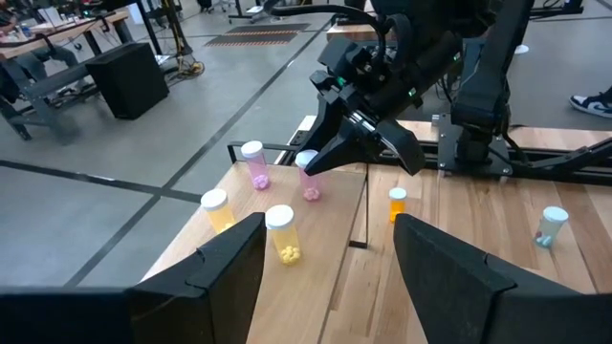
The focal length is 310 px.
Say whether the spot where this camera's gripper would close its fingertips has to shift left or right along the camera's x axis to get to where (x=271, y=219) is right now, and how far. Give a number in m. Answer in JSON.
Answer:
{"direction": "left", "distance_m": 0.043}

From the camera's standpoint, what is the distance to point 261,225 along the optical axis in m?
0.10

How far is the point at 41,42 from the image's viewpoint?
2.52 metres

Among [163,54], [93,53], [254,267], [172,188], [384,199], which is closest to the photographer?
[254,267]

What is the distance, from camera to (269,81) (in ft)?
10.51

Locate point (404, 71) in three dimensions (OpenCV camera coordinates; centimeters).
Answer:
(9.5, -10.2, 30.4)

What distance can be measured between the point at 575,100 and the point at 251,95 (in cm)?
265.5

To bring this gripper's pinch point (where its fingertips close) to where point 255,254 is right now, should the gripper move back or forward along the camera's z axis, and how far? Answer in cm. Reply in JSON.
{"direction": "back", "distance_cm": 2.0}

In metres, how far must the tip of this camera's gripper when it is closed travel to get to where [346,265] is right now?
0.38

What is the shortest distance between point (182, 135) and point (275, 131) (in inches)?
32.10

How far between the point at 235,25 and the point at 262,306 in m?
5.61

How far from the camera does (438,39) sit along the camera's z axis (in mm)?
295

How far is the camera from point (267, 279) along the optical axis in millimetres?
299

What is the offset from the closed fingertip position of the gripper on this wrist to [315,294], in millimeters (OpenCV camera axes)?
(-4, 90, 171)

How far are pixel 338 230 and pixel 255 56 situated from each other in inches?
154.81

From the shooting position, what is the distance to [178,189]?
2014mm

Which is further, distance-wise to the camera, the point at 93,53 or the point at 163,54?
the point at 163,54

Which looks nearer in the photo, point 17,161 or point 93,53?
point 17,161

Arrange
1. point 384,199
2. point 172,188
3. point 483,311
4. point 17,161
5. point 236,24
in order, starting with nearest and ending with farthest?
point 483,311 → point 384,199 → point 172,188 → point 17,161 → point 236,24

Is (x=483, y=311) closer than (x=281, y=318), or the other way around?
(x=483, y=311)

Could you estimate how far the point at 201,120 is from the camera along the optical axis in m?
2.73

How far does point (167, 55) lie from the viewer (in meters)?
3.73

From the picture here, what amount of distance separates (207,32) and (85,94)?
8.079 ft

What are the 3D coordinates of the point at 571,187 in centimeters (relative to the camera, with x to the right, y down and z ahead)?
(44.6, 2.3, 51.9)

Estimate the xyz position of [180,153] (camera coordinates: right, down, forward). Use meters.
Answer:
(-0.971, -0.160, 2.351)

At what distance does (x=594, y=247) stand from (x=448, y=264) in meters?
0.52

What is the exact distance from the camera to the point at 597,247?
0.43m
